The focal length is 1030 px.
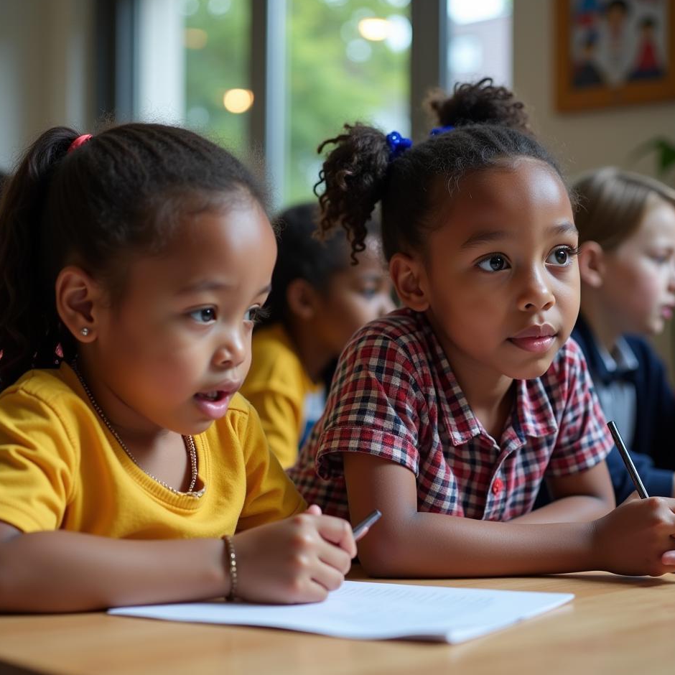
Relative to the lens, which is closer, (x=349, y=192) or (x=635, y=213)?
(x=349, y=192)

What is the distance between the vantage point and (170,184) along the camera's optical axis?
0.94 m

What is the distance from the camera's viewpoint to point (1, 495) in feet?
2.69

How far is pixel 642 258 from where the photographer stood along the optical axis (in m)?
2.09

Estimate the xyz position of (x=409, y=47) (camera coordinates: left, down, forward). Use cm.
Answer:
(-26, -104, 371)

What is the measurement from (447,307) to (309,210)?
4.18 feet

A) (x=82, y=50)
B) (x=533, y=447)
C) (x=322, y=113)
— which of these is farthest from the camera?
(x=82, y=50)

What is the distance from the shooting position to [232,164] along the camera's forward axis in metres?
1.01

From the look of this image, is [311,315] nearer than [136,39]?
Yes

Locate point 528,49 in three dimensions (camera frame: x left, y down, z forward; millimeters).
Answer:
(-590, -891, 3201)

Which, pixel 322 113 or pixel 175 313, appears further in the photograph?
pixel 322 113

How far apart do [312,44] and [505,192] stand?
3.23 meters

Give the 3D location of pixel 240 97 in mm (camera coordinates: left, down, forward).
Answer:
(424, -1047, 4495)

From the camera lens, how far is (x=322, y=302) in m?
2.37

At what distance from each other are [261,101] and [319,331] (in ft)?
7.23

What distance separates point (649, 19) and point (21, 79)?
3.23 metres

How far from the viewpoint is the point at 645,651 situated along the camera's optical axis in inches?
27.0

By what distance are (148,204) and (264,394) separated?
3.84ft

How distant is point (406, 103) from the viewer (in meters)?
3.77

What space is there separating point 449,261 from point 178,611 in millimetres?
561

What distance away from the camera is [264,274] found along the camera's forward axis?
963 mm

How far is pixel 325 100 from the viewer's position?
4.21 meters

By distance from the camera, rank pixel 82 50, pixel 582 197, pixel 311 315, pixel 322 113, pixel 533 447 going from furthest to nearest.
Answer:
pixel 82 50 → pixel 322 113 → pixel 311 315 → pixel 582 197 → pixel 533 447
